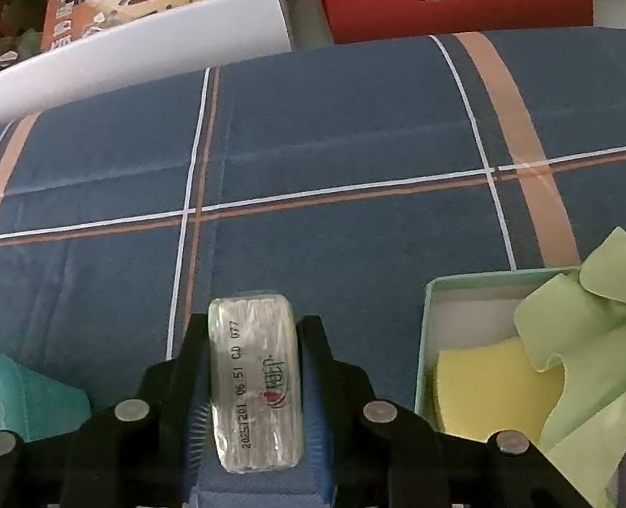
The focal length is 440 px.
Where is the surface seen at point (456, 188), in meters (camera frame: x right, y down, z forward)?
(0.091, -0.039, 0.264)

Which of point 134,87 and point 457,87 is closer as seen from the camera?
point 457,87

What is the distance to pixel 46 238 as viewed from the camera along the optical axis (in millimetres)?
291

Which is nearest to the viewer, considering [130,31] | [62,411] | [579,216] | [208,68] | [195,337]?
[195,337]

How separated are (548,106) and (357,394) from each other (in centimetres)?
28.6

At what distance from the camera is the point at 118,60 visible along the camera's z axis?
0.371 m

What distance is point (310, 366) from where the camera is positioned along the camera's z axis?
10.4 centimetres

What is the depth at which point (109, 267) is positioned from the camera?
27.4cm

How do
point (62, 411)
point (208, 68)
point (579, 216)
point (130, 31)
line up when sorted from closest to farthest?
1. point (62, 411)
2. point (579, 216)
3. point (130, 31)
4. point (208, 68)

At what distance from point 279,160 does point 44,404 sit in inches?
8.26

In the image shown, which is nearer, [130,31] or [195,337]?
[195,337]

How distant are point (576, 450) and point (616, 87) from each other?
11.23 inches

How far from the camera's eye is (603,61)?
0.963 feet

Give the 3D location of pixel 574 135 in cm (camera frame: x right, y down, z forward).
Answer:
(18.9, -7.7, 26.6)

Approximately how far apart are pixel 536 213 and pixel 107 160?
12.37 inches

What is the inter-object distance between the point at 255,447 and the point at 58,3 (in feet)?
1.855

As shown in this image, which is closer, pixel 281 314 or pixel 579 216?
pixel 281 314

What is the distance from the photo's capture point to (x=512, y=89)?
0.293 meters

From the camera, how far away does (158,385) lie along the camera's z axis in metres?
0.092

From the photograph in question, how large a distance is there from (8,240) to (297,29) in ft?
1.225

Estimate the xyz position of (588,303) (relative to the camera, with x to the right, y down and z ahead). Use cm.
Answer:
(13.6, 2.7, 18.5)

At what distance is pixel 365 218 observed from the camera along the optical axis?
0.264 meters

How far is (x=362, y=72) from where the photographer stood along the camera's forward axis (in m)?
0.322
